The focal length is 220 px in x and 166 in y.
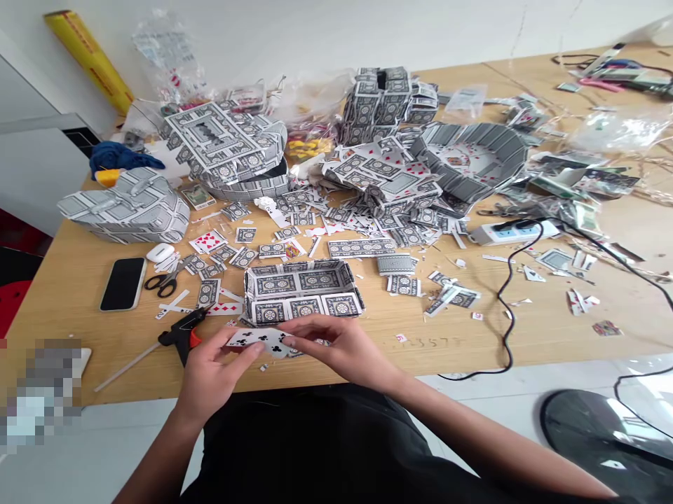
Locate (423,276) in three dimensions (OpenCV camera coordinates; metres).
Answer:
(0.161, 0.064, 0.497)

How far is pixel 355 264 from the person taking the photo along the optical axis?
0.49 meters

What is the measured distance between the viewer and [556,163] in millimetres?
706

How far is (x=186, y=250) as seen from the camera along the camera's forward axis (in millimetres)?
435

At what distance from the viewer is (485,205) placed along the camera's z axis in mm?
618

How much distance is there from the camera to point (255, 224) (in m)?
0.50

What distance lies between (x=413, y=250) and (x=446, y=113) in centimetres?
65.3

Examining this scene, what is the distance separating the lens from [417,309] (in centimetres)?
45.6

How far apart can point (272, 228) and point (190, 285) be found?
248 mm

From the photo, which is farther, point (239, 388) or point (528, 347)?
point (528, 347)

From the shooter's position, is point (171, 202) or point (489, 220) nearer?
point (171, 202)

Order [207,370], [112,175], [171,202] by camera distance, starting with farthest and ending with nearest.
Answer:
[112,175], [171,202], [207,370]

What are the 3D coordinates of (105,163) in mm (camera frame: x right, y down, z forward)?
(-647, -341, 471)

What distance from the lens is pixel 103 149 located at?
1.501 ft

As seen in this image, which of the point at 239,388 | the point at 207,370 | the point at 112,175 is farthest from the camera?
the point at 112,175

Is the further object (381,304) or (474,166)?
(474,166)

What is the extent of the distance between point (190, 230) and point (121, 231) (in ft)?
0.46

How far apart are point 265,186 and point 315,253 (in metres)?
0.24

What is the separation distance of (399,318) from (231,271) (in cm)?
34.2

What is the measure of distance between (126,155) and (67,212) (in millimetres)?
340

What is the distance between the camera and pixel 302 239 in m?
0.50

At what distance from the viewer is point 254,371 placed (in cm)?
34.7

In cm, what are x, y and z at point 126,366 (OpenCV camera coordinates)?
(-36.1, 26.9, 30.2)
